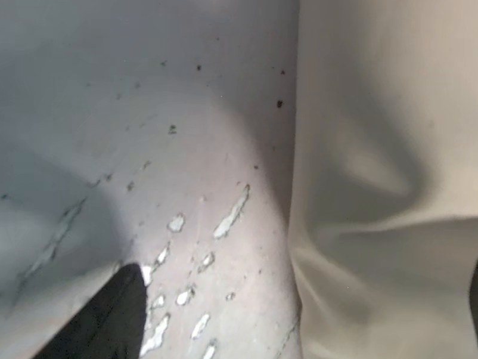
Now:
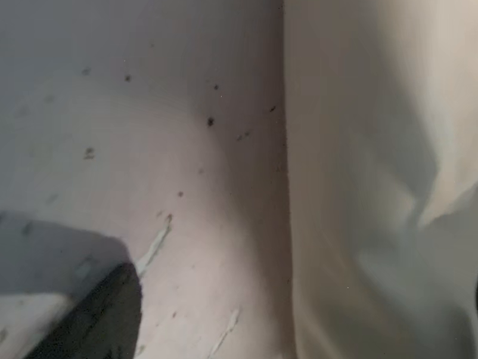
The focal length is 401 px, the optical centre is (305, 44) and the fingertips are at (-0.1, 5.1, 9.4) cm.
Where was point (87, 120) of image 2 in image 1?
[167, 104]
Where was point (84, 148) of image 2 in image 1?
[168, 125]
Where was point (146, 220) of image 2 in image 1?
[226, 188]
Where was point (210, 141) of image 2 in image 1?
[281, 121]
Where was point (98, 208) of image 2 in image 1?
[184, 175]
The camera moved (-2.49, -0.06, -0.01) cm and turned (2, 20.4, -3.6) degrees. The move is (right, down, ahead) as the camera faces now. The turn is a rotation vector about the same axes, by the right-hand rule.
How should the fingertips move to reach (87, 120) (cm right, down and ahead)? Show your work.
Same point in image 1: (167, 104)
Lens distortion: small
With the camera's turn undone = (167, 104) rotated by (-2, -20.4, 3.6) degrees = (-31, 118)
Shift in x = -31 - 87 = -118 px
Pixels from centre = -31 - 305 = -336 px
Depth = (focal length * move right - pixels from centre * move ahead) / shift = (401 * (-2.49) - (-336) * (-0.01)) / (-118) = (-998.49 - 3.36) / (-118) = -1001.85 / (-118) = 8.5 cm
Right of the camera = (x - centre x) * depth / focal length = (87 - 305) * 8.5 / 401 = -4.6 cm
Down from the camera = (y - centre y) * depth / focal length = (120 - 44) * 8.5 / 401 = 1.6 cm
From the fingertips = (right, down, depth) - fingertips = (-4.6, 1.6, 8.5) - (-0.1, 5.1, 9.4) = (-4.5, -3.5, -0.9) cm
Between the fingers? no
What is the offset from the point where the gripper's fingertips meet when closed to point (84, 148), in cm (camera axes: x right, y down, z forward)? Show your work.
Same point in image 1: (168, 125)
Lens distortion: small
With the camera's turn undone = (168, 125) rotated by (-2, -20.4, 3.6) degrees = (-32, 144)
Shift in x = -32 - 84 = -116 px
Pixels from centre = -32 - 305 = -337 px
Depth = (focal length * move right - pixels from centre * move ahead) / shift = (401 * (-2.49) - (-337) * (-0.01)) / (-116) = (-998.49 - 3.37) / (-116) = -1001.86 / (-116) = 8.6 cm
Right of the camera = (x - centre x) * depth / focal length = (84 - 305) * 8.6 / 401 = -4.7 cm
Down from the camera = (y - centre y) * depth / focal length = (148 - 44) * 8.6 / 401 = 2.2 cm
From the fingertips = (right, down, depth) - fingertips = (-4.7, 2.2, 8.6) - (-0.1, 5.1, 9.4) = (-4.6, -2.9, -0.8) cm
Between the fingers? no
